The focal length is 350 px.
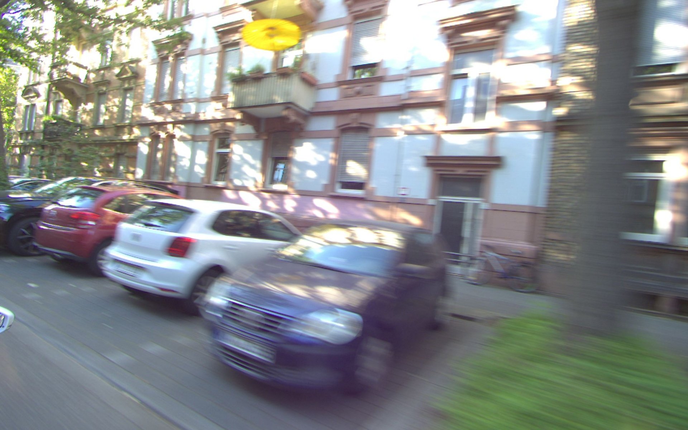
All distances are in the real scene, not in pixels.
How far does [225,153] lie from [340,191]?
826cm

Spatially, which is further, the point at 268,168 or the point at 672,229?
the point at 268,168

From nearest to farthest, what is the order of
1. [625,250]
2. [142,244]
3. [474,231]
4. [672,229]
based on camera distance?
1. [625,250]
2. [142,244]
3. [672,229]
4. [474,231]

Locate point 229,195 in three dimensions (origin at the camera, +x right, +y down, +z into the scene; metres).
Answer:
(-4.79, -1.17, 14.59)

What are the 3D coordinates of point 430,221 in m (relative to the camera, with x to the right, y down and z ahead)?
(2.42, -0.09, 10.13)

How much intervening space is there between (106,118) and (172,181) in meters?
7.71

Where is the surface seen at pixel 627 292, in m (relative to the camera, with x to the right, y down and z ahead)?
(1.91, 0.45, 2.40)

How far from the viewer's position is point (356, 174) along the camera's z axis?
1178 cm

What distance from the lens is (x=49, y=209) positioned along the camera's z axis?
19.6 ft

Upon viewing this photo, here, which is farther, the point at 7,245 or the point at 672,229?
the point at 672,229

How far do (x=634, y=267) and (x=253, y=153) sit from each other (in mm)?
13278

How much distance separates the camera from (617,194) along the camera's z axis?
2.43 meters

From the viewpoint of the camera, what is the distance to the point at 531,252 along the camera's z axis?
865 cm

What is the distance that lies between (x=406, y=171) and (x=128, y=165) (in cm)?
1561

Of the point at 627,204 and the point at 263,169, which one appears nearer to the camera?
the point at 627,204

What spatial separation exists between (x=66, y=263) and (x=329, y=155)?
7.85 meters

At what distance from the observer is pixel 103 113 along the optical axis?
808 inches

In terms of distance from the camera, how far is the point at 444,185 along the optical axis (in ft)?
33.6

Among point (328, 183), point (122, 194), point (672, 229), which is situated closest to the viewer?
point (122, 194)

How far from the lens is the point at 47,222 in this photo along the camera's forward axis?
5919mm

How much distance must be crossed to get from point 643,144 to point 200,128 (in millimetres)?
16255

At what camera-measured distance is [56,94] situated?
23.5m

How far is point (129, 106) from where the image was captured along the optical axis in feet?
62.8
